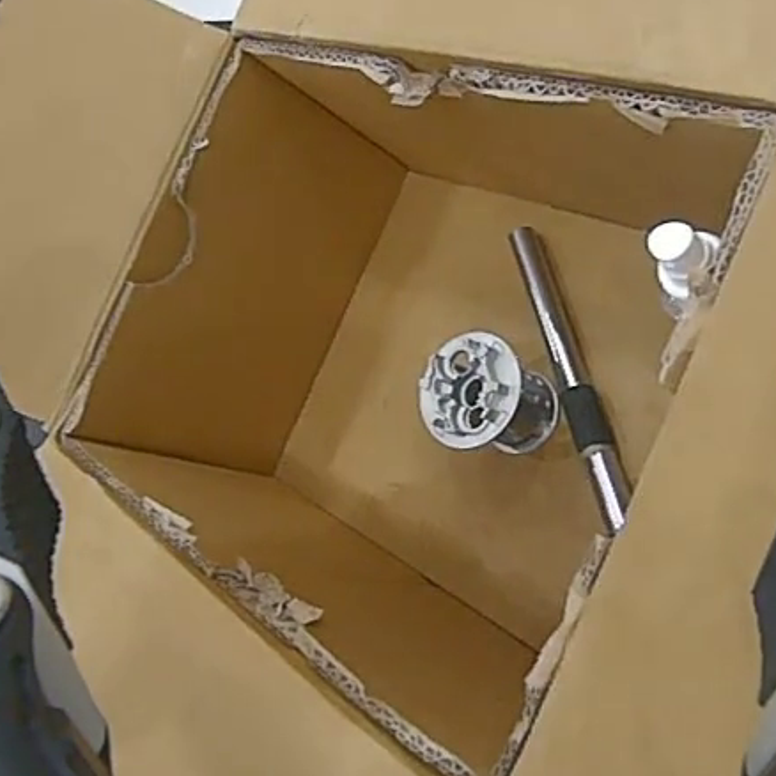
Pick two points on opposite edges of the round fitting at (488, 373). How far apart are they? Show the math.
True size ≈ 5.5 cm
Opposite edges: (488, 332), (488, 445)
Apparent size = 445 − 332 = 113 px
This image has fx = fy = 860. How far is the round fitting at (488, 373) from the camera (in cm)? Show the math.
Distance from the camera = focal length × true size ÷ apparent size = 860 × 5.5 ÷ 113 = 41.9 cm
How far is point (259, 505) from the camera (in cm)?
45.7
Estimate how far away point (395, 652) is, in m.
0.336
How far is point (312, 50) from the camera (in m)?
0.416
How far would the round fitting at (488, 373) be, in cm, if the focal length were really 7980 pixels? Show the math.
Distance from the camera = focal length × true size ÷ apparent size = 7980 × 5.5 ÷ 113 = 388.4 cm
